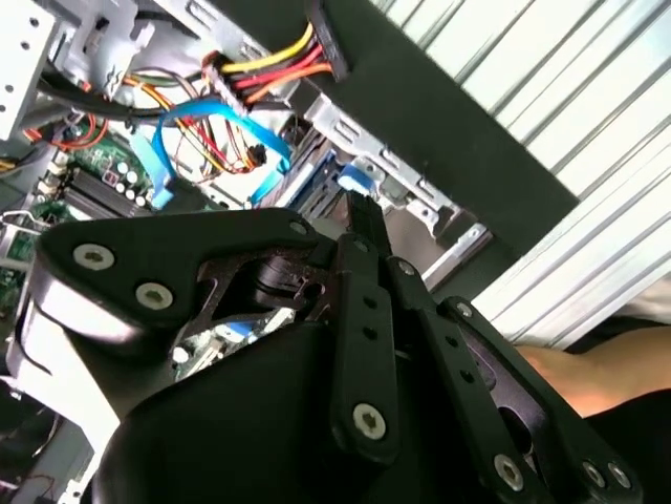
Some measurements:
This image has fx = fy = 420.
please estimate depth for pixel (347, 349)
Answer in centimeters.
About 7.7 cm
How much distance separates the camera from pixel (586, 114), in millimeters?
About 340 mm
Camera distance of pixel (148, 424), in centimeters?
About 5.6 cm
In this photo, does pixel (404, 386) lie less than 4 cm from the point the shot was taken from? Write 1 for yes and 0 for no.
0
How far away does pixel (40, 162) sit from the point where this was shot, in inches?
About 13.6 in
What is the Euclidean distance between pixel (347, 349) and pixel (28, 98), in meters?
About 0.188 m
